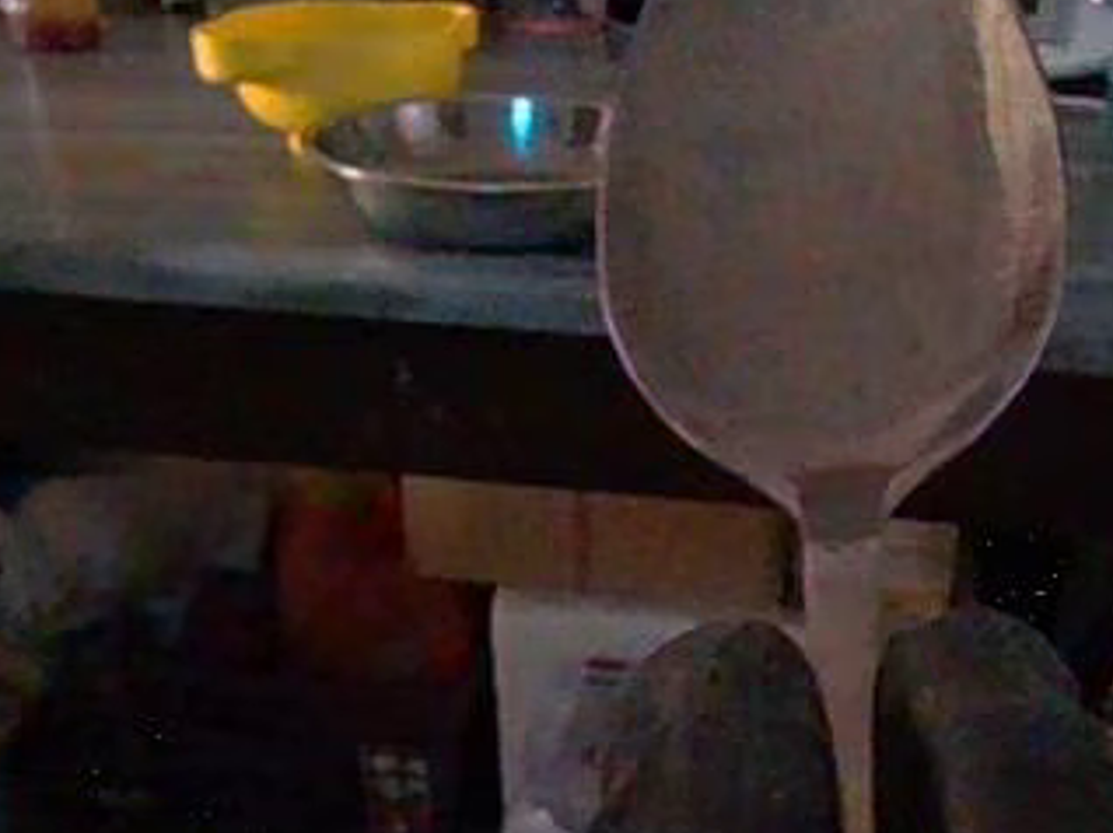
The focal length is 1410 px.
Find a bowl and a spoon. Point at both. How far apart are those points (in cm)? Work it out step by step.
Bowl: at (302, 61), depth ≈ 58.1 cm
Spoon: at (831, 201), depth ≈ 12.0 cm
Difference in the image plane ≈ 27.0 cm
Depth difference = 58.1 - 12.0 = 46.1 cm
Distance = √(difference in the image plane² + depth difference²) = √(27.0² + 46.1²) = 53.4 cm
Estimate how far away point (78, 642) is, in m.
1.178
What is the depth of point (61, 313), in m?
0.524
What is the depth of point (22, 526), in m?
1.129
